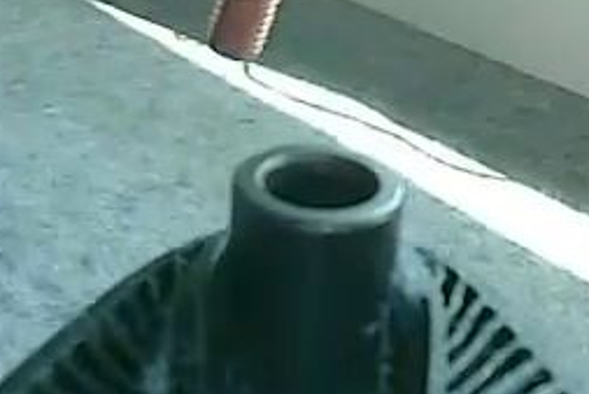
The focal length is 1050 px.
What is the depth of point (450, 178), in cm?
44.8
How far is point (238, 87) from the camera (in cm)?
50.5
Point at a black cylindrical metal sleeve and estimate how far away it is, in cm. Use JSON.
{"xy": [303, 271], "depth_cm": 11.1}
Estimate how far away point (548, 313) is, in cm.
37.1
